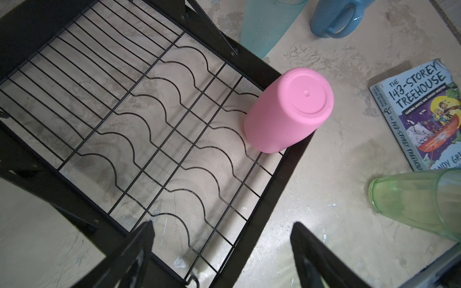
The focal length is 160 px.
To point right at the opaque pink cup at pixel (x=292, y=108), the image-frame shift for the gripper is up.
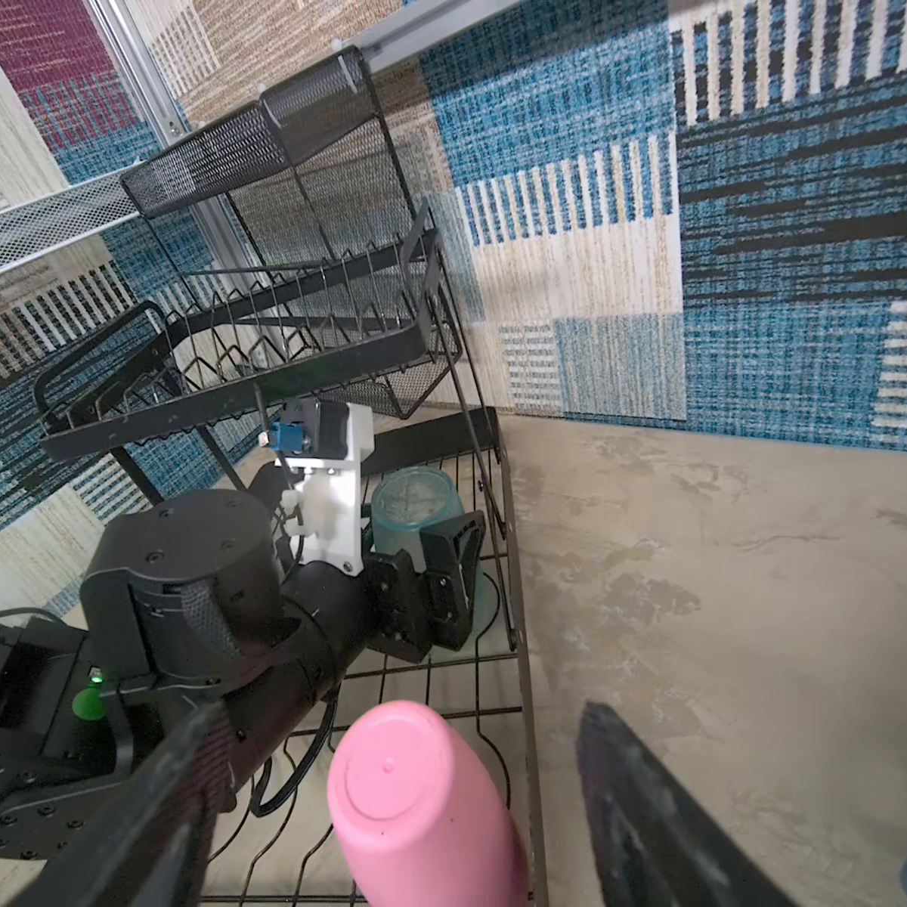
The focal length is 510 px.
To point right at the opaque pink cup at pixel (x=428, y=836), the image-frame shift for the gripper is down.
